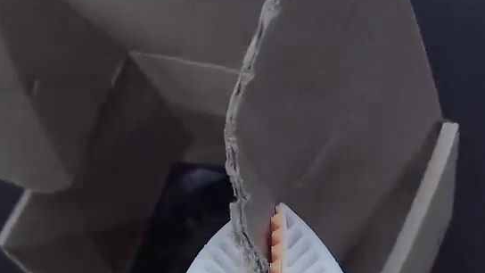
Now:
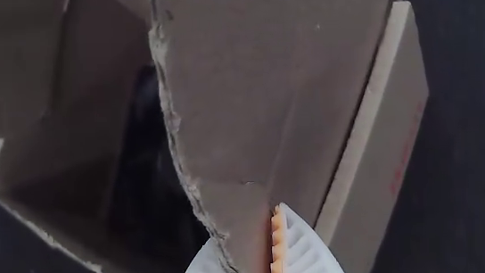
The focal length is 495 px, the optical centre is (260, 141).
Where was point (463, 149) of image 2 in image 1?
[479, 268]
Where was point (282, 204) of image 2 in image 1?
moved
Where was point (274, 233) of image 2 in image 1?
moved
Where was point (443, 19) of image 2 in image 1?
[472, 139]
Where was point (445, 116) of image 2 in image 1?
[466, 237]
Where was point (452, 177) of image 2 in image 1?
out of view
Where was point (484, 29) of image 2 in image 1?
out of view
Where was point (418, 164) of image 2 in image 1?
out of view
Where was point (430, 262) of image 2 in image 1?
out of view
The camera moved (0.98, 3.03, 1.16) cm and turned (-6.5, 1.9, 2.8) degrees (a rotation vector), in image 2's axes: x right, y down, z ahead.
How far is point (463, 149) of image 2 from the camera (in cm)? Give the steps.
Same point in image 1: (479, 268)
Lens distortion: too large to triangulate
Depth ≈ 21.8 cm
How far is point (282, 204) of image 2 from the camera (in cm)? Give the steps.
Same point in image 1: it moved, so can't triangulate
Depth ≈ 13.0 cm
